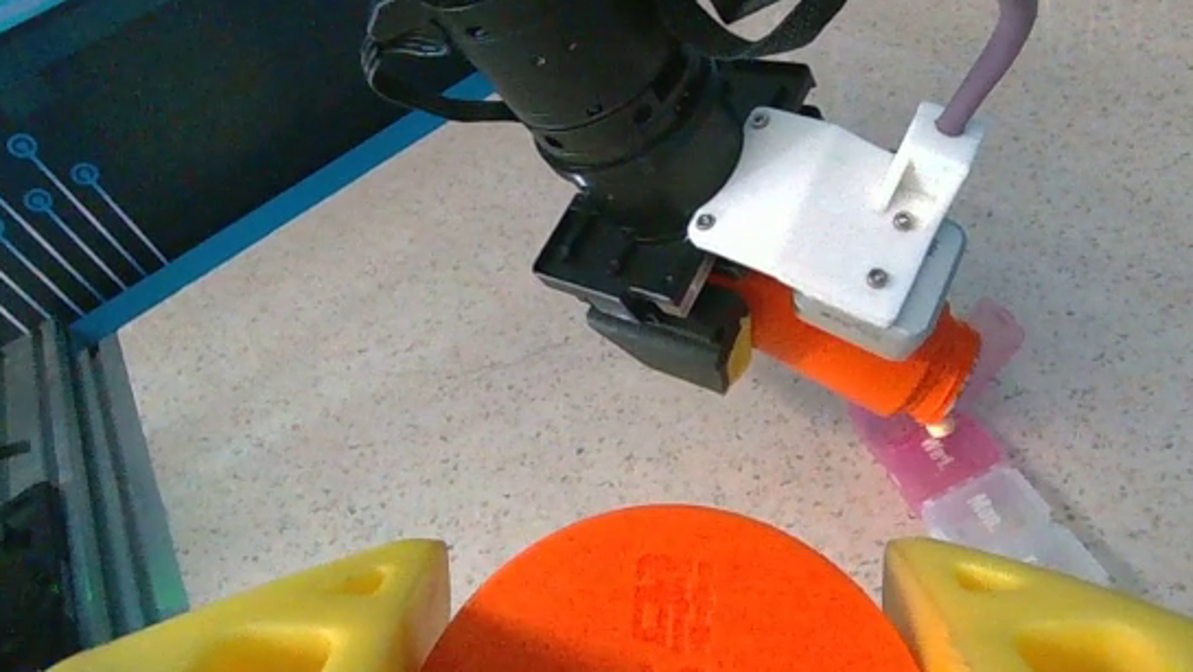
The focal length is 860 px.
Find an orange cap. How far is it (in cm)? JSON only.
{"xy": [677, 640], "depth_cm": 7.8}
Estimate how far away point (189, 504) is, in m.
0.471
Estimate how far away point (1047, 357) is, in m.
0.377
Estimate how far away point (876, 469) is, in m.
0.362
